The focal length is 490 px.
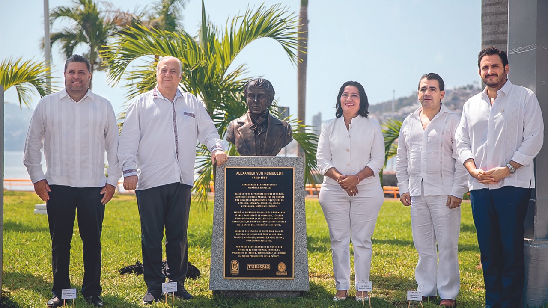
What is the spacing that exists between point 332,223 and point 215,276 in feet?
4.26

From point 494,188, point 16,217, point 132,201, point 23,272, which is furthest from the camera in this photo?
point 132,201

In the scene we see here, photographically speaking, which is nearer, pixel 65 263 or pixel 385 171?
pixel 65 263

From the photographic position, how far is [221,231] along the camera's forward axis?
494cm

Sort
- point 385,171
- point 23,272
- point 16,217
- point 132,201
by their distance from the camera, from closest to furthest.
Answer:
point 23,272 < point 16,217 < point 132,201 < point 385,171

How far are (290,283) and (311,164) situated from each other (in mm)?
2987

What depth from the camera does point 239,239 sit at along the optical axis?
4.93m

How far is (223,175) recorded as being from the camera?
4.95 meters

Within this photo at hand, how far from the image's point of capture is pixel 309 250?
316 inches

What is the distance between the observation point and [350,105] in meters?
4.89

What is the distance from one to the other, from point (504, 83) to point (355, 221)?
1891mm

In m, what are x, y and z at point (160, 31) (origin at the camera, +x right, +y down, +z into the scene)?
(-1.64, -1.78, 7.05)

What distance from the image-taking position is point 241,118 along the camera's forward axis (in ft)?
17.4

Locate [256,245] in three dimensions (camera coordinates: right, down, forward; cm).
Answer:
(-18, 93, 493)

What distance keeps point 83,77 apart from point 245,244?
2250 mm

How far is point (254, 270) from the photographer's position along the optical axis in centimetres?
491

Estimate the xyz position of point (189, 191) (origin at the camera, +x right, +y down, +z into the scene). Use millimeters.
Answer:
(-865, 381, 5000)

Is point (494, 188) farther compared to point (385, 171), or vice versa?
point (385, 171)

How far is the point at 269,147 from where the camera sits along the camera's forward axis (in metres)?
5.18

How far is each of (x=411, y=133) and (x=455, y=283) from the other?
154 cm

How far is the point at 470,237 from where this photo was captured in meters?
9.77

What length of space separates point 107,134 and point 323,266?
343 centimetres

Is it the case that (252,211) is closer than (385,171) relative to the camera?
Yes
